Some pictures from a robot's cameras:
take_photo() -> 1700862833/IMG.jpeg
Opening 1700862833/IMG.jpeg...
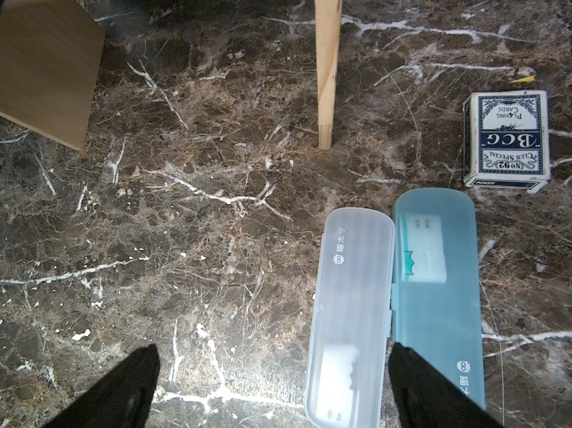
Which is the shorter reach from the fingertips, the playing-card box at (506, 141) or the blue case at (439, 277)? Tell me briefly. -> closer: the blue case
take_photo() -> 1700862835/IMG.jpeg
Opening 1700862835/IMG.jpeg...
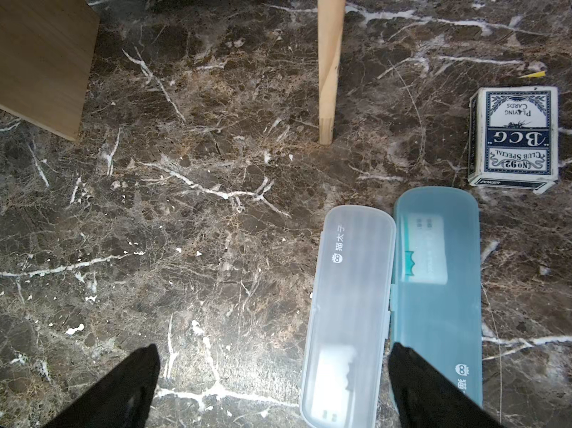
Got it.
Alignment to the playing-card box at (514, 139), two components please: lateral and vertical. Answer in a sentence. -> Slide 23.8 cm to the right and 4.9 cm up.
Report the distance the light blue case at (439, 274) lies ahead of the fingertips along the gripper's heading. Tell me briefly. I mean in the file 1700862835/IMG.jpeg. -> Roughly 13.0 cm ahead of the tips.
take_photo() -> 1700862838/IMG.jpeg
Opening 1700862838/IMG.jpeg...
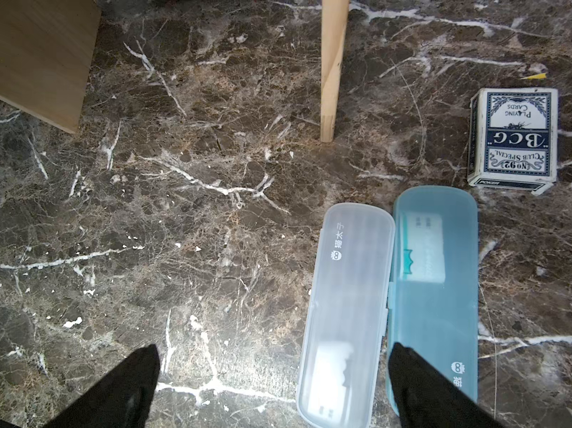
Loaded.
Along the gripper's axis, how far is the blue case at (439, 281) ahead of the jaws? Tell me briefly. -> Around 12.7 cm to go.
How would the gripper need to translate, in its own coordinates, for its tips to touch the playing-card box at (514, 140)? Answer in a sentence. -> Go 24.0 cm to the right, 4.8 cm up and 18.6 cm forward.
